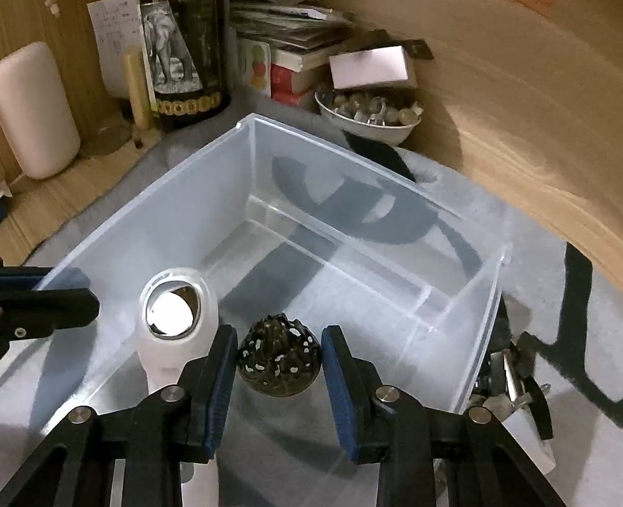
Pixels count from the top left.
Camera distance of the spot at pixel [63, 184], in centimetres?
24.9 cm
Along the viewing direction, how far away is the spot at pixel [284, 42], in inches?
9.0 in
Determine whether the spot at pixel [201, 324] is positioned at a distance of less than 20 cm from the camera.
Yes
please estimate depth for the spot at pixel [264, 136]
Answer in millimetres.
175 mm
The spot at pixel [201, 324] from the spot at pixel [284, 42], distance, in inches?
9.5 in
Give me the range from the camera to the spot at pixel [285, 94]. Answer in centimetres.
27.3 cm
